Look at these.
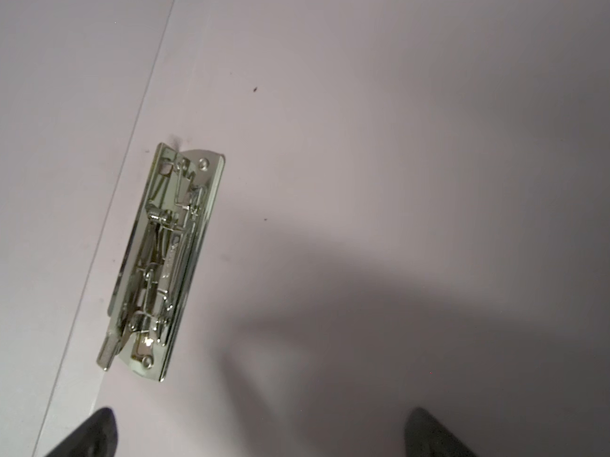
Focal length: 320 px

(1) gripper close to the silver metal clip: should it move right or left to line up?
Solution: left
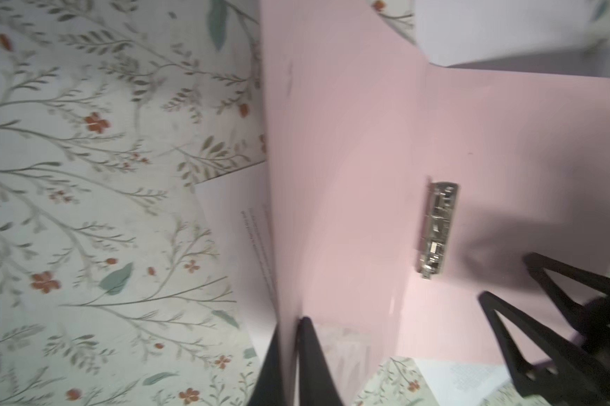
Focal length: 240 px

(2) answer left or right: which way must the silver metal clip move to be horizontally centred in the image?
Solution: left
